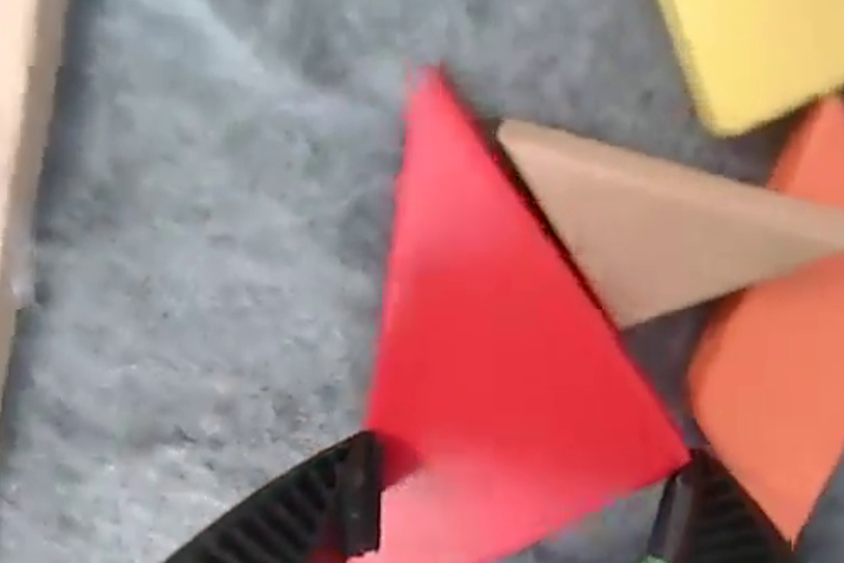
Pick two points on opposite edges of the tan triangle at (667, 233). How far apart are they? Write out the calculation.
True size ≈ 2.4 cm
Endpoints: (643, 322), (686, 165)
Size in pixels = √((686 - 643)² + (322 - 165)²) = 163 px
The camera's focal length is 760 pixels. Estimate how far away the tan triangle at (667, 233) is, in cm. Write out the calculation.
Depth = focal length × true size / size in pixels = 760 × 2.4 / 163 = 11.2 cm
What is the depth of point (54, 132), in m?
0.114
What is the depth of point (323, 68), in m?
0.108
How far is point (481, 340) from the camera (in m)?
0.114
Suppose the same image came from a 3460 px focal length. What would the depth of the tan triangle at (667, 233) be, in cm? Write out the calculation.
Depth = focal length × true size / size in pixels = 3460 × 2.4 / 163 = 50.9 cm
